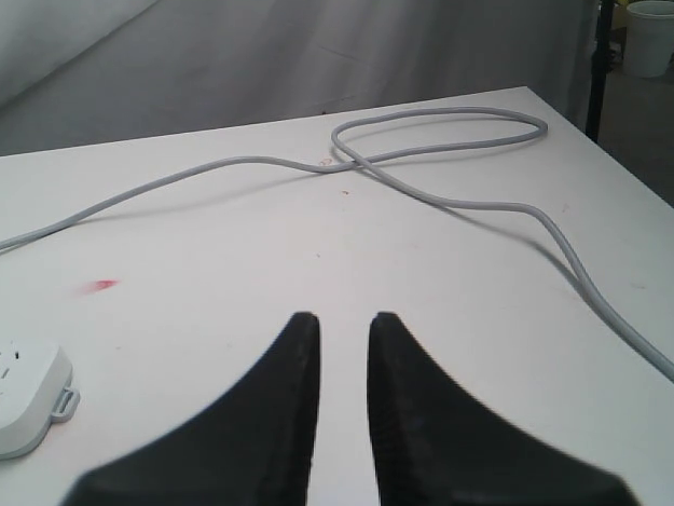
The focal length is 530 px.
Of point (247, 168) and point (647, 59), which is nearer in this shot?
point (247, 168)

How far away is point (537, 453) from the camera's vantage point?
0.07 meters

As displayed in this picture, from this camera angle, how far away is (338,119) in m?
0.64

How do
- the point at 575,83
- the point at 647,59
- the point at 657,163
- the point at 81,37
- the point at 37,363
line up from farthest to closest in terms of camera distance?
the point at 647,59
the point at 657,163
the point at 575,83
the point at 81,37
the point at 37,363

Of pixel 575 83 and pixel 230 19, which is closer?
pixel 230 19

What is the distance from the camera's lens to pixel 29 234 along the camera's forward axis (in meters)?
0.49

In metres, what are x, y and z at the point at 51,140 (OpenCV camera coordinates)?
(-0.495, -0.195, 0.921)

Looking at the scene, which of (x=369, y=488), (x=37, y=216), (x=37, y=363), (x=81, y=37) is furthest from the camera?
(x=81, y=37)

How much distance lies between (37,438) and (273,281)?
0.18 m

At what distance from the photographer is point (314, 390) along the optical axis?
108 millimetres

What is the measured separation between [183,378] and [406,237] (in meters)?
0.20

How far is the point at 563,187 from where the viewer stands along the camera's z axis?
0.47m

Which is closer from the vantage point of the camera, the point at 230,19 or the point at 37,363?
the point at 37,363

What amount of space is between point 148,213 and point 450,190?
11.22 inches

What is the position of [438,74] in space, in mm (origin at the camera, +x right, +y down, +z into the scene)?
(186, -327, 966)

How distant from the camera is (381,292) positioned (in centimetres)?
38.6

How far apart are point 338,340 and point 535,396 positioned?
123 mm

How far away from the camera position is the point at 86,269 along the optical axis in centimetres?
44.5

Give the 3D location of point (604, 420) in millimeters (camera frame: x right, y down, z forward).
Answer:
(143, 89, 292)

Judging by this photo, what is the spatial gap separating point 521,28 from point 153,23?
24.86 inches

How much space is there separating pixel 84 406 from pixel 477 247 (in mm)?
294

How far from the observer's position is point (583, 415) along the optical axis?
0.29 metres

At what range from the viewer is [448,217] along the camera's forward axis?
45.3 centimetres
